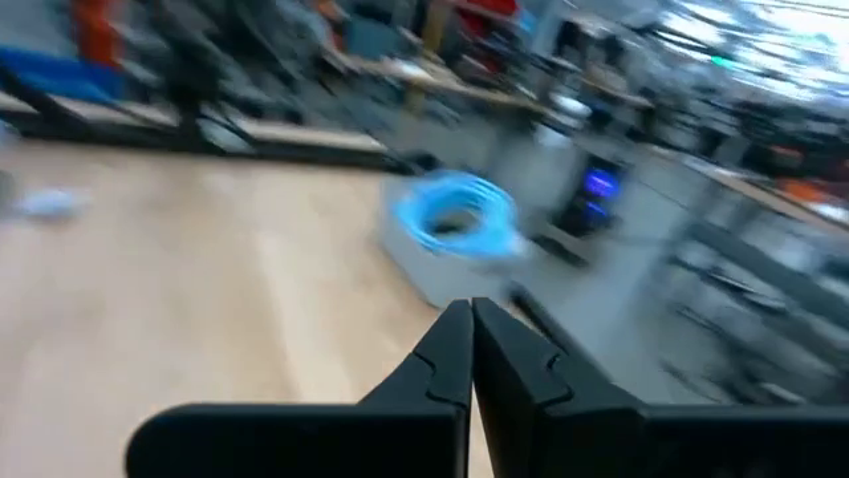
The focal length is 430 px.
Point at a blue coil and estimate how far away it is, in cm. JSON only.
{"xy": [449, 193], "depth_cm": 59.1}
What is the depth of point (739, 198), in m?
2.570
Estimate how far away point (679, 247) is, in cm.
269.8
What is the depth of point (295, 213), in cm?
61.0
